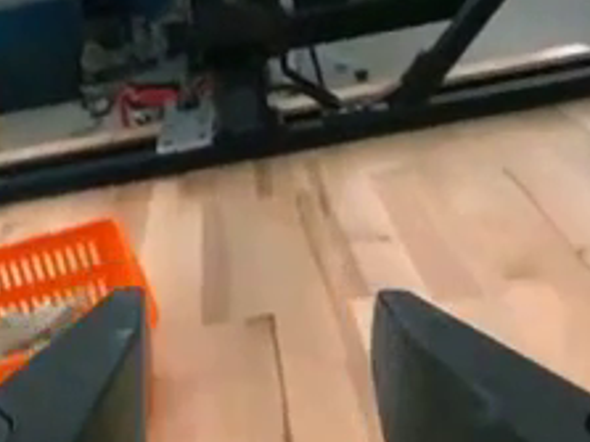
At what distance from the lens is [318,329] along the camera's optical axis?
0.463 metres

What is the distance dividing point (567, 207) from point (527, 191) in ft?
0.099

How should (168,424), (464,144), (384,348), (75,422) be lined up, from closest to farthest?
(75,422)
(384,348)
(168,424)
(464,144)

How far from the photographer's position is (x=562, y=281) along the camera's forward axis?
473 mm

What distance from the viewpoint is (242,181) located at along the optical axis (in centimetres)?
64.7

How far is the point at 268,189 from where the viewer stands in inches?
24.68

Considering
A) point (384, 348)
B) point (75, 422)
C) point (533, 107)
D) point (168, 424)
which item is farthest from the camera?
point (533, 107)

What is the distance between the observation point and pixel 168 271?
0.543 metres

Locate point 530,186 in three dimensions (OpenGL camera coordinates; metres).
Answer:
(0.149, 0.023, -0.576)

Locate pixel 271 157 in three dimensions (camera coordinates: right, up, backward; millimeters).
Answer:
(-21, 51, -688)

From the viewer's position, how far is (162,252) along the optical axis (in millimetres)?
568

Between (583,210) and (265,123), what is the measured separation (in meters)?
0.254

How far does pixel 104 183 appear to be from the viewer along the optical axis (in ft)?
2.292

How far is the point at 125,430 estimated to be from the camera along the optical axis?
0.085m

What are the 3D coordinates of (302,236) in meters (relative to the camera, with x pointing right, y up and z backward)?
(0.003, -0.010, -0.553)

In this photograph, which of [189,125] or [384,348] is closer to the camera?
[384,348]

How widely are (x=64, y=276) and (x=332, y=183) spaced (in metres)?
0.214

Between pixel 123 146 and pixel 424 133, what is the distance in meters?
0.252

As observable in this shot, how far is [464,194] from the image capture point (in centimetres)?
57.7

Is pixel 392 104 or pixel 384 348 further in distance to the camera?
pixel 392 104

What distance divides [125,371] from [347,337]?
14.84 inches

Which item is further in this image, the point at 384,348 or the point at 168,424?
the point at 168,424

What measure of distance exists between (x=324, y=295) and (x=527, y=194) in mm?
161
